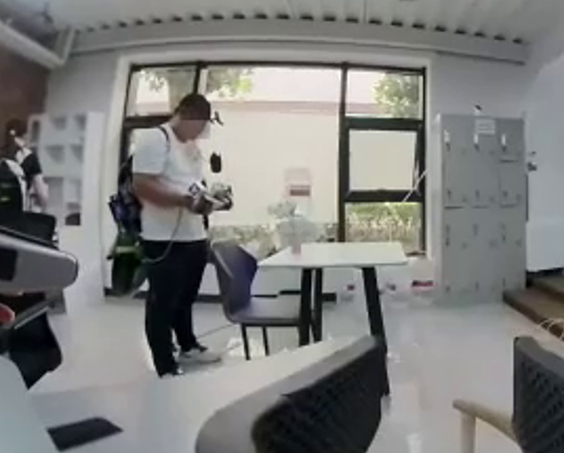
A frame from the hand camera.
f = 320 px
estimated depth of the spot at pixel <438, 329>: 239.2 centimetres.
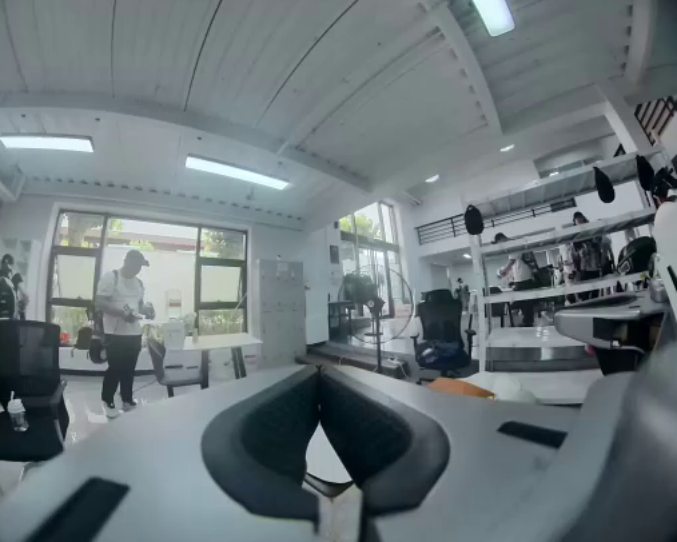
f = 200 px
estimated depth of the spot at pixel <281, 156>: 209.5 centimetres.
